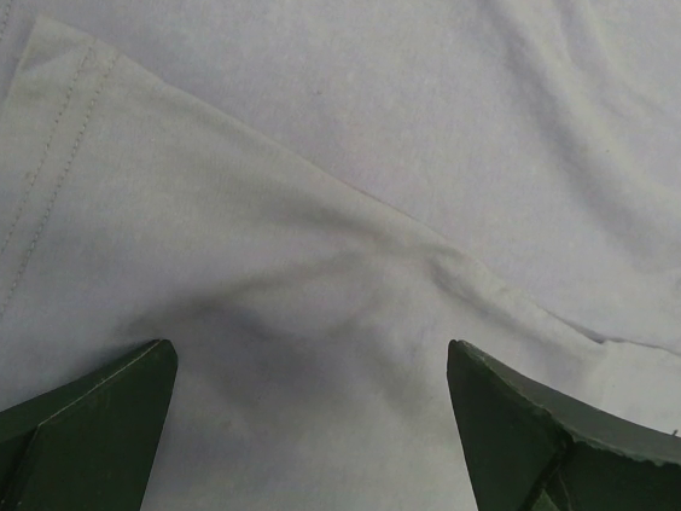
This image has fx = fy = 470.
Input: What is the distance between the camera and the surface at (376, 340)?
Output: 7.1 in
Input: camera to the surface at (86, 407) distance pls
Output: 3.6 in
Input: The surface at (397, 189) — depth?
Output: 7.3 in
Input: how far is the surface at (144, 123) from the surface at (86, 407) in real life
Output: 3.6 in
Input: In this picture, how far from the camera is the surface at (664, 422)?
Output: 9.9 in
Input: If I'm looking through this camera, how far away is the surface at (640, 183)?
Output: 9.5 in
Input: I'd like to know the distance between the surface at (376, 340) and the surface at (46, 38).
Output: 5.7 in
